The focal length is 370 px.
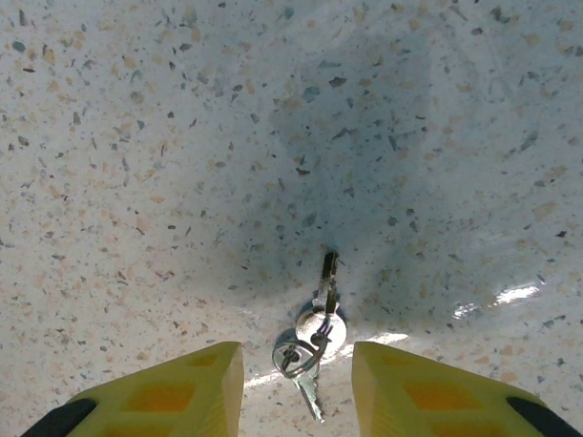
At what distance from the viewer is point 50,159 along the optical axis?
0.343 feet

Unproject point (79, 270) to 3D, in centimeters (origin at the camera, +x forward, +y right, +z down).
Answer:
(11.4, -6.5, 1.6)

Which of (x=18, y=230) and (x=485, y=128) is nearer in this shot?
(x=485, y=128)

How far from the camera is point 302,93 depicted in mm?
88

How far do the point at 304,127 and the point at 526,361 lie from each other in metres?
0.09

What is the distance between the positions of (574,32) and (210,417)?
10.2 centimetres

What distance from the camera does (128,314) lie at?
0.12m

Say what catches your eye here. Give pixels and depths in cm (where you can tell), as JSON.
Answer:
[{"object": "key", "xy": [326, 275], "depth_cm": 10.0}, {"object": "shiny ring", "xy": [292, 356]}]

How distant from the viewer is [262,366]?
0.372 feet

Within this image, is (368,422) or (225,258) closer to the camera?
(368,422)

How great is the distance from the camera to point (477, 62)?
8.0 centimetres

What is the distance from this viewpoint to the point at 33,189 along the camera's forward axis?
0.11m

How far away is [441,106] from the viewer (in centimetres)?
8.4

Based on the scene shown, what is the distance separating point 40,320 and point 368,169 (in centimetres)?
11.7

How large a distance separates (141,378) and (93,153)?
6.2 cm

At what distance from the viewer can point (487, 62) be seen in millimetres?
80

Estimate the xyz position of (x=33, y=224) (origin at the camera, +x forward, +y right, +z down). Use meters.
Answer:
(0.112, -0.078, 0.002)
